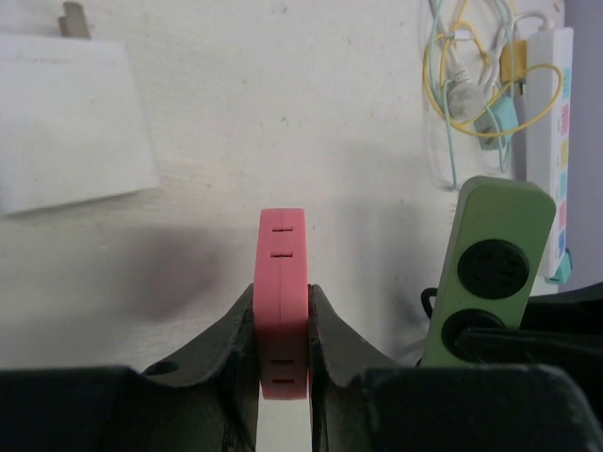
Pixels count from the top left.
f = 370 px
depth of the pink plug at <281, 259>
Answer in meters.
0.118

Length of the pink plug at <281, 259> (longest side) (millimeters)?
66

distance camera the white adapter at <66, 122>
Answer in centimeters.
12.3

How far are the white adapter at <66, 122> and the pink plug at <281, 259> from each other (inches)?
3.4

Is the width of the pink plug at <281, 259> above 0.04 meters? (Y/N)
N

